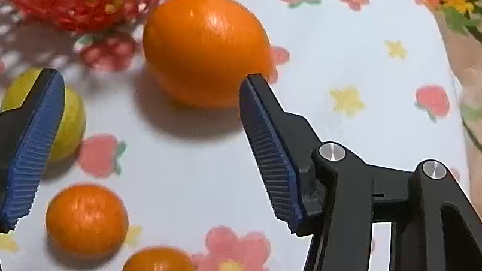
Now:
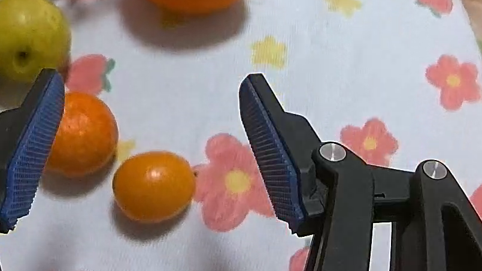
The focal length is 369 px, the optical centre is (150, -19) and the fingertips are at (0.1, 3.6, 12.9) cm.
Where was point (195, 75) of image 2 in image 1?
[202, 166]
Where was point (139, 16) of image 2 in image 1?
[152, 98]
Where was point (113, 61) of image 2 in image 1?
[124, 144]
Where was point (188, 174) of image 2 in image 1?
[189, 270]
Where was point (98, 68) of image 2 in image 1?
[109, 149]
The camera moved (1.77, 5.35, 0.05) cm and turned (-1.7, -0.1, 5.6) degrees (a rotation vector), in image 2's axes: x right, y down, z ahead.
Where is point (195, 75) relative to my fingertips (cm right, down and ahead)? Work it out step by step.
In image 1: (202, 166)
Lens distortion: too large to triangulate
Estimated depth ≈ 22.0 cm
Right of the camera ≈ 2.7 cm
Down from the camera ≈ 5.8 cm
From the fingertips = (right, down, depth) - fingertips = (2.7, 5.8, 22.0) - (0.1, 3.6, 12.9) = (2.6, 2.2, 9.1) cm
If I closed now, would that point be between the fingertips? no
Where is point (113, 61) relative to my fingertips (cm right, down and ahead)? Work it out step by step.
In image 1: (124, 144)
Lens distortion: too large to triangulate
Estimated depth ≈ 23.9 cm
Right of the camera ≈ -2.5 cm
Down from the camera ≈ 5.3 cm
From the fingertips = (right, down, depth) - fingertips = (-2.5, 5.3, 23.9) - (0.1, 3.6, 12.9) = (-2.6, 1.7, 11.0) cm
If I closed now, would that point be between the fingertips? no
